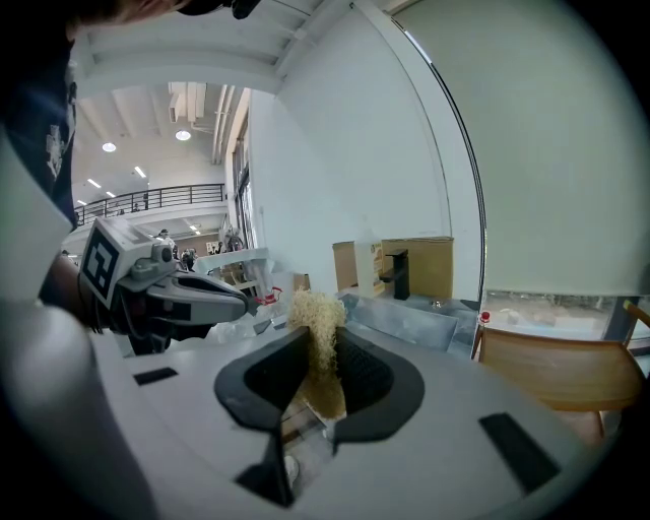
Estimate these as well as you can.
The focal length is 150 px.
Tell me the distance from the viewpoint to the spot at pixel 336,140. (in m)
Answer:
0.752 meters.
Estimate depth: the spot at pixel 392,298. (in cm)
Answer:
52.4 centimeters.
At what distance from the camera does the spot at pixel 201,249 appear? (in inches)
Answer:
180.1 inches.
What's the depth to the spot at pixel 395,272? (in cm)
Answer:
45.2 centimeters.
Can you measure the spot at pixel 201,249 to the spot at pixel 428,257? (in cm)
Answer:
627.1 centimeters.
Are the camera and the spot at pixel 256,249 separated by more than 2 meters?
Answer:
No.
